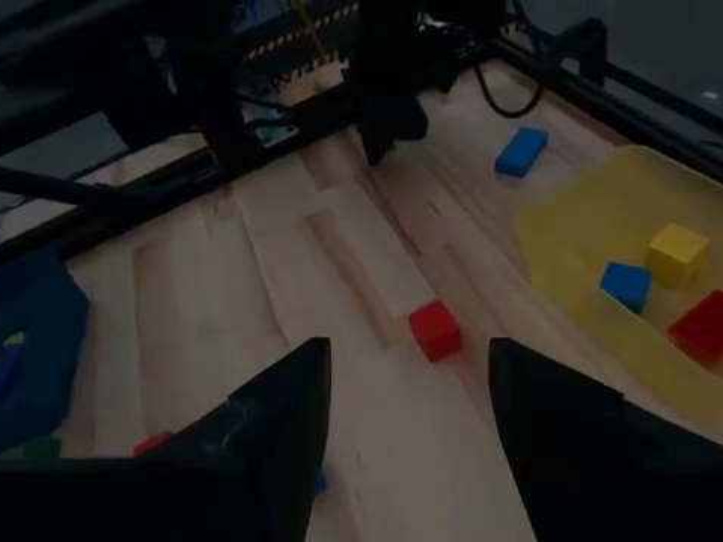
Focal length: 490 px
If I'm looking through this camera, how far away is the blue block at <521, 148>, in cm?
49.5 centimeters.
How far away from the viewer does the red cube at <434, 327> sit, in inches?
14.5 inches.
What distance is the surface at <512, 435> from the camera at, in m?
0.092 meters.
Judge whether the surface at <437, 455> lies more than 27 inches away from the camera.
Nope.
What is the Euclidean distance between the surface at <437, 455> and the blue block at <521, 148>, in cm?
31.7 centimeters.
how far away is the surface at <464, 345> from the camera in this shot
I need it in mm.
386 millimeters.
